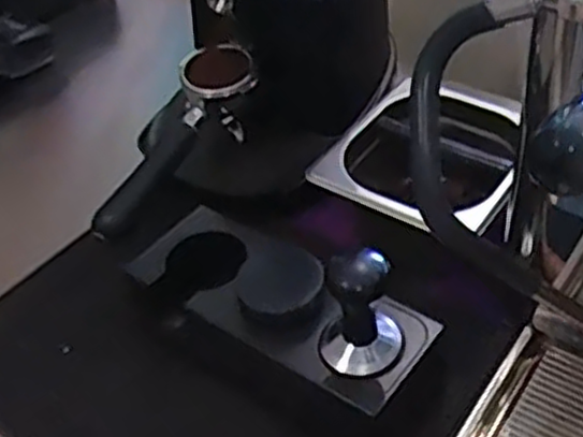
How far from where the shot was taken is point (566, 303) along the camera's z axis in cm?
47.5

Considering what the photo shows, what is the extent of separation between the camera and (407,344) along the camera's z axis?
0.560 m

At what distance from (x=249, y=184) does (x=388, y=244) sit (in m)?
0.149

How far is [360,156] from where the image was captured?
28.78 inches

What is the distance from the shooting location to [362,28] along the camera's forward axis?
0.762m

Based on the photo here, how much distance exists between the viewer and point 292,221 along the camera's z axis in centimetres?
74.5

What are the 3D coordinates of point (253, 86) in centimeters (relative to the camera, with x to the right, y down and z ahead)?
(-3.4, -12.1, 74.2)

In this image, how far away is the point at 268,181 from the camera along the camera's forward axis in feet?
2.640

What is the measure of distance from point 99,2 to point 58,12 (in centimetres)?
6.2

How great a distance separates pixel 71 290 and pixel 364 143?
282mm

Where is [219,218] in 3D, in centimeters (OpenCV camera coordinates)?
(-5.9, 0.0, 67.6)

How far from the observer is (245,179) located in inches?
31.30

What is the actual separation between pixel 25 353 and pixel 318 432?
0.258 meters

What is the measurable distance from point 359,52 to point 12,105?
19.59 inches

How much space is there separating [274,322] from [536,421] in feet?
0.644

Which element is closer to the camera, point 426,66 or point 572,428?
point 426,66

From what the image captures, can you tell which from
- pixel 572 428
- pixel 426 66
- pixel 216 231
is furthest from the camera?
pixel 216 231

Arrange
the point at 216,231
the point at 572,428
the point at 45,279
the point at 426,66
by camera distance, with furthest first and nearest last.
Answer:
1. the point at 45,279
2. the point at 216,231
3. the point at 572,428
4. the point at 426,66

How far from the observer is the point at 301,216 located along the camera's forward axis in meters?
0.746

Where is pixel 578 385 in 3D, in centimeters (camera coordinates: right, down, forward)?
(18.3, 10.8, 49.6)

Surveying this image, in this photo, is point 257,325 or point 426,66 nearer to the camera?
point 426,66

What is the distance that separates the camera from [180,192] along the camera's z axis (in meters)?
0.734
